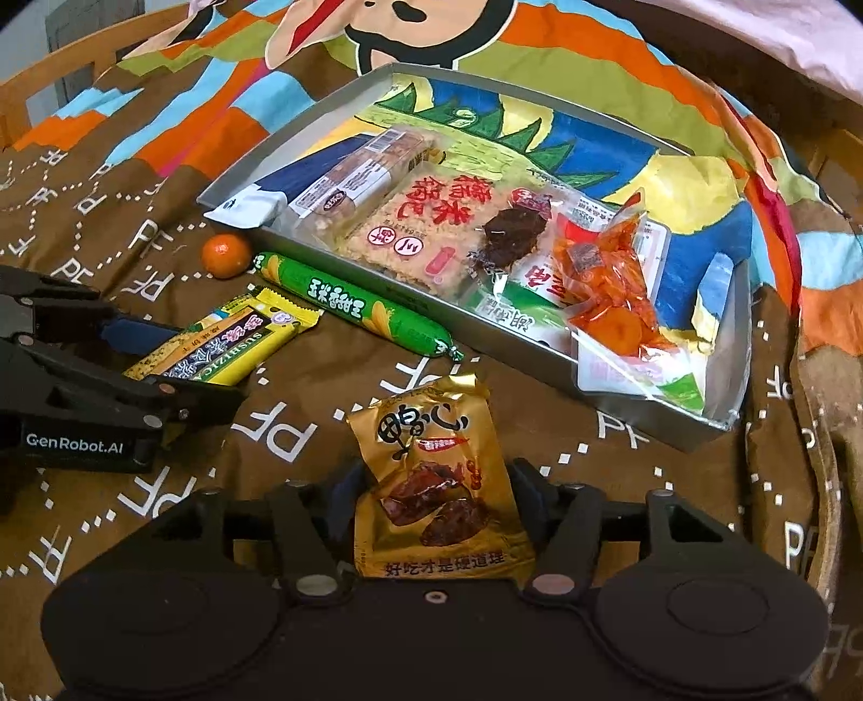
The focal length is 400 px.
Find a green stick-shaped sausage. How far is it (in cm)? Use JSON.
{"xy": [424, 337], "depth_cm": 18.9}
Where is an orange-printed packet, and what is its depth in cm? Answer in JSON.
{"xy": [438, 514], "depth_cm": 12.7}
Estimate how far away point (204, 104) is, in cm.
30.7
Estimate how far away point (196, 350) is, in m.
0.18
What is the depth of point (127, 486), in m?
0.13
